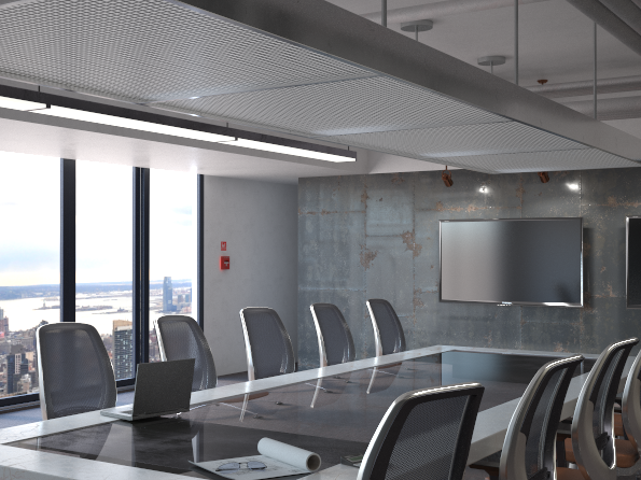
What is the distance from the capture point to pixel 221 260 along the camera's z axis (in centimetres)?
1221

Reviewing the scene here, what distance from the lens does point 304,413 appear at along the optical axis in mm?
4834

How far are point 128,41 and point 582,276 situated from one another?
7803 millimetres

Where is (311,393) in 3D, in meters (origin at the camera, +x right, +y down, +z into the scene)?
(-0.05, 0.89, 5.55)

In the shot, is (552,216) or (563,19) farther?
(552,216)

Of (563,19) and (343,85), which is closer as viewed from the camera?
(343,85)

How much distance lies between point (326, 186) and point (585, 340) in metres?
3.61

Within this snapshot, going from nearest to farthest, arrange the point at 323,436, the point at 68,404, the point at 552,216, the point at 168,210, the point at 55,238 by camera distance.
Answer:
the point at 323,436
the point at 68,404
the point at 55,238
the point at 552,216
the point at 168,210

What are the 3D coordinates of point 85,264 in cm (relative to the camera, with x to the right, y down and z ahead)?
(-255, 26, 1021)

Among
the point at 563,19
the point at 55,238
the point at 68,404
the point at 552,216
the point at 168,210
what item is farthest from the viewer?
the point at 168,210

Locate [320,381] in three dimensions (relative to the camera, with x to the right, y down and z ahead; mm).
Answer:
(-2, 899, 6079)

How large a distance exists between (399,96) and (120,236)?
6647mm

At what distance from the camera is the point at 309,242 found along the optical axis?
12132 millimetres

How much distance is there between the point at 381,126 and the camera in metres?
5.72

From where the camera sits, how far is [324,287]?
12016 millimetres

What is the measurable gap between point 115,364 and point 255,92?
681 centimetres

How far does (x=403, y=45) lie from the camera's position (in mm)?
4098

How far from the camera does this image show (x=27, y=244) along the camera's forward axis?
31.2 feet

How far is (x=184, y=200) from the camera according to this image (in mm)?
11629

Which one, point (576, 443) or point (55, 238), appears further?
point (55, 238)

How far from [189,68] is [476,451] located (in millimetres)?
2030

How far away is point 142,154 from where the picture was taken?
9.31 meters

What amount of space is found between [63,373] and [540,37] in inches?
196
